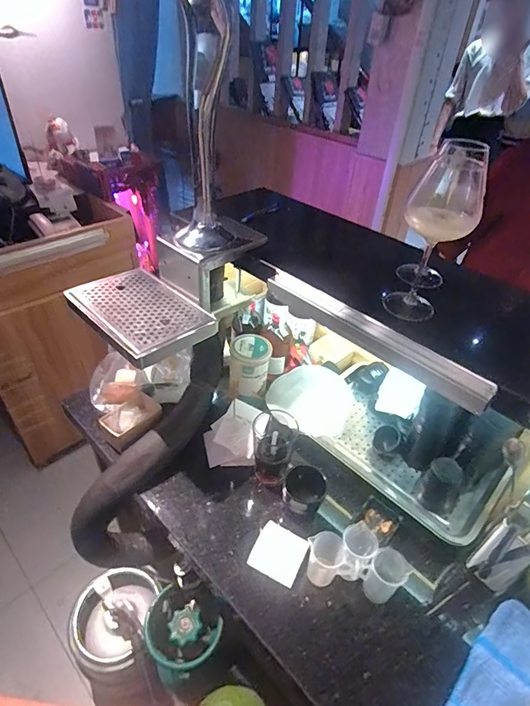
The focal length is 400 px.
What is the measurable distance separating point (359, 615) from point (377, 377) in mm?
476

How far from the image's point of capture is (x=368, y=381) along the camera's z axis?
929mm

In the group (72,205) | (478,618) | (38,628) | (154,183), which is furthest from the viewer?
(154,183)

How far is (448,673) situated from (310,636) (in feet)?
0.643

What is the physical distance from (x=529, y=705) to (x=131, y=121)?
9.357 feet

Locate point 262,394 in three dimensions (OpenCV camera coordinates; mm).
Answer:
(-6, 91, 887)

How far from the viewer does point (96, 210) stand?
158.6 cm

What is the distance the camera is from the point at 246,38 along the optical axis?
7.711 ft

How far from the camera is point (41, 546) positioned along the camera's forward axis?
58.62 inches

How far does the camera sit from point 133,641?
0.991 m

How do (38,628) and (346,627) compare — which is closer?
(346,627)

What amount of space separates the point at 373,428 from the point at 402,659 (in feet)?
1.329

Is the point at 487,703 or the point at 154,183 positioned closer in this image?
the point at 487,703

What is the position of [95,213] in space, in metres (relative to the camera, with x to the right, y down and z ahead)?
(-0.667, -0.549, 1.592)

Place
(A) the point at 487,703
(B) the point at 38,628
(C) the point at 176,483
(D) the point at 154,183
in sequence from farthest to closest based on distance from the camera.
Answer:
1. (D) the point at 154,183
2. (B) the point at 38,628
3. (C) the point at 176,483
4. (A) the point at 487,703

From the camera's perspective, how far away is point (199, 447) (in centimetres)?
81.3

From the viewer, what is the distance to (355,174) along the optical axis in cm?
237.0

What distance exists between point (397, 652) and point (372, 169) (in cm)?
226.6

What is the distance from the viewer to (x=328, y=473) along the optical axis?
78.8 centimetres

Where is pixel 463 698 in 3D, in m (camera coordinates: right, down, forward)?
(0.266, 0.464, 0.542)

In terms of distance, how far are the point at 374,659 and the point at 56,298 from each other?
52.28 inches

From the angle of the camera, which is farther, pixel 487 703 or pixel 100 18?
pixel 100 18

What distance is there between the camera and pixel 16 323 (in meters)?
1.354
